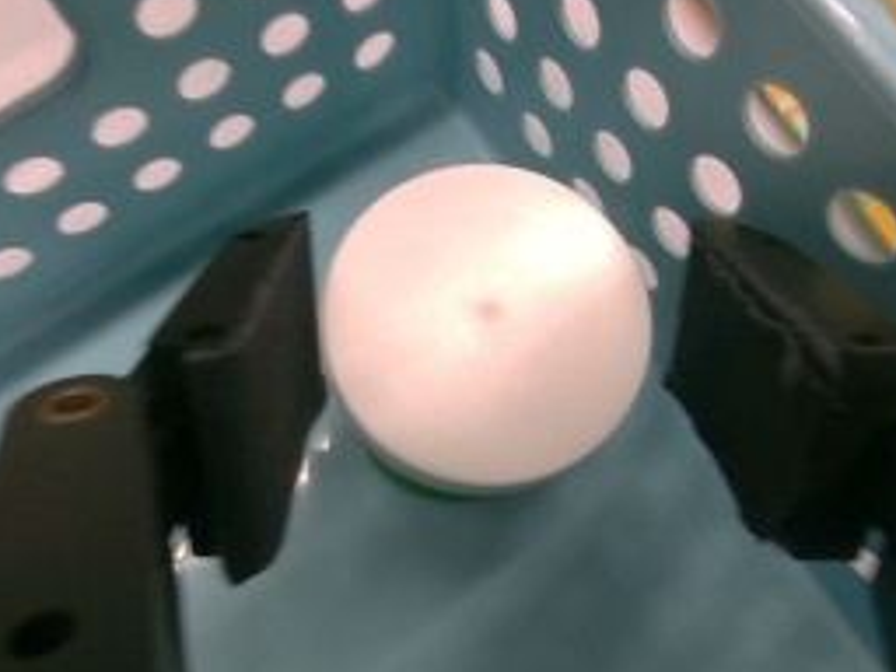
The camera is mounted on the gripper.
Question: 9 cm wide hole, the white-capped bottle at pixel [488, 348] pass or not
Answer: Yes.

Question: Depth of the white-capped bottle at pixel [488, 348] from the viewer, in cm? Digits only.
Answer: 8.9

